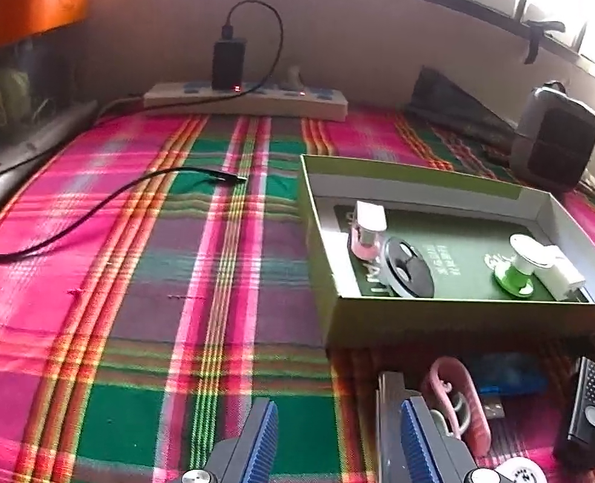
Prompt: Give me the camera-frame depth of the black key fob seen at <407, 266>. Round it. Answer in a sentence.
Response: The camera sees the black key fob seen at <407, 266> at a depth of 20 centimeters.

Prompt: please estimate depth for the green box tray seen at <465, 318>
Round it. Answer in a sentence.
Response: The green box tray seen at <465, 318> appears at a camera distance of 17 centimeters.

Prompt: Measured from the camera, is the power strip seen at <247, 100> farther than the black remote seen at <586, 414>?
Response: yep

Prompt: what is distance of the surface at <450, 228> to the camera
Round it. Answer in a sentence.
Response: The camera sees the surface at <450, 228> at a depth of 27 centimeters.

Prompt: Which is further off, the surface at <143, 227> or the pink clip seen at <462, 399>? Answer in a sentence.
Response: Of the surface at <143, 227> and the pink clip seen at <462, 399>, the camera is farther from the surface at <143, 227>.

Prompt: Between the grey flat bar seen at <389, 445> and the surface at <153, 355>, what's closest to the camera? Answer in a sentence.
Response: Of the grey flat bar seen at <389, 445> and the surface at <153, 355>, the lower depth value goes to the grey flat bar seen at <389, 445>.

